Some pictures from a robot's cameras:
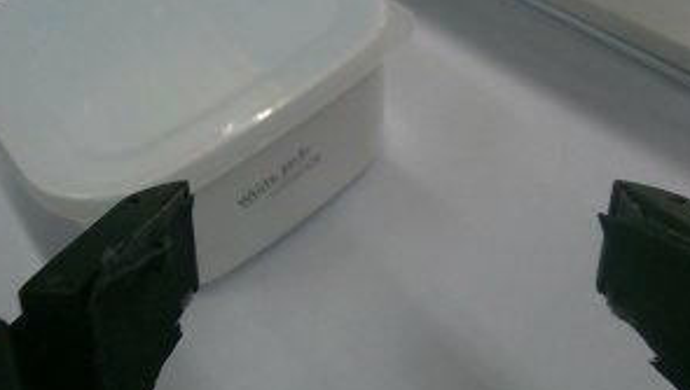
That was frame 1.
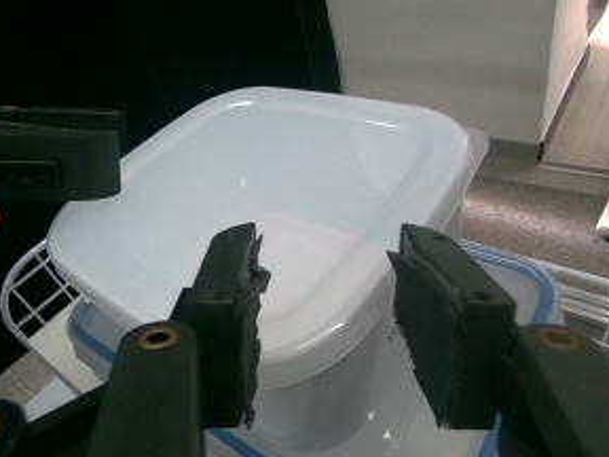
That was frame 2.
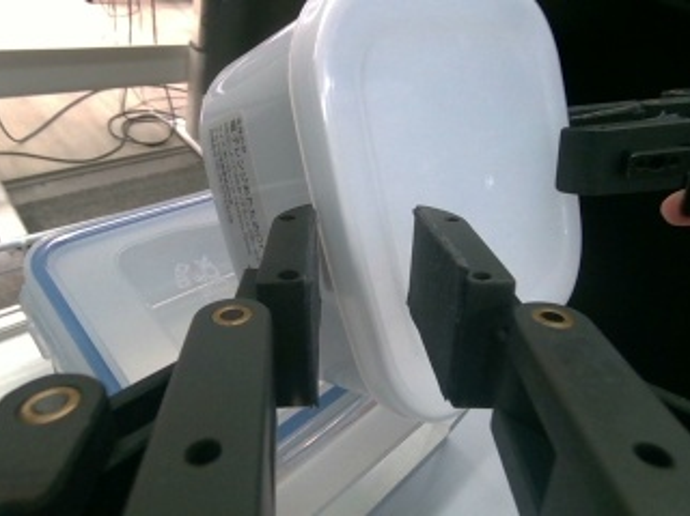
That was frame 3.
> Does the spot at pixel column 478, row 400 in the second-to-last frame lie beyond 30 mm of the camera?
Yes
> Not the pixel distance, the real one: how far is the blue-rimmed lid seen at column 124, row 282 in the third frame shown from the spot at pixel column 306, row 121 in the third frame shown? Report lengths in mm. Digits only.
108
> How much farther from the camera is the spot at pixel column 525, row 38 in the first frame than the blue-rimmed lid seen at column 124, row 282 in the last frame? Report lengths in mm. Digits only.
49
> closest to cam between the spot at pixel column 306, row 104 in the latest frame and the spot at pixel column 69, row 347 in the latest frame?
spot at pixel column 306, row 104 in the latest frame
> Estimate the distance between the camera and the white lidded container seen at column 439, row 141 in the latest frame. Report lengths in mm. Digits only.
156
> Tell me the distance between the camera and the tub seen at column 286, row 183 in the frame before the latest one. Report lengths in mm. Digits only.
155
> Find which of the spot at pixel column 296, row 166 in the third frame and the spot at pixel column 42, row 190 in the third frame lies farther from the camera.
spot at pixel column 42, row 190 in the third frame
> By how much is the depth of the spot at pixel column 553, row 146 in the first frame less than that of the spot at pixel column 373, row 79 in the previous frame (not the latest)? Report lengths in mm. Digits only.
1522
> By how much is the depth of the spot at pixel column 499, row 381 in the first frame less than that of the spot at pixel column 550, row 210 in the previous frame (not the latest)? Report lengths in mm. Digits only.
1294
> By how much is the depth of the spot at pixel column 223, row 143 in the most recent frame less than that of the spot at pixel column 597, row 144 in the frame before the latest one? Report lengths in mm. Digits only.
1450
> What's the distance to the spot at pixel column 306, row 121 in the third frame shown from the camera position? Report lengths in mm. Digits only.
115
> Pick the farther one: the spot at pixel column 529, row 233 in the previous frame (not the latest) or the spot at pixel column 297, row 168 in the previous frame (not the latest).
spot at pixel column 529, row 233 in the previous frame (not the latest)
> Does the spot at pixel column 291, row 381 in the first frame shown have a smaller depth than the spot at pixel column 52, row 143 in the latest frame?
Yes
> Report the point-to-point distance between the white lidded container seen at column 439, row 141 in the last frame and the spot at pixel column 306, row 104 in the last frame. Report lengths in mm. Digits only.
58
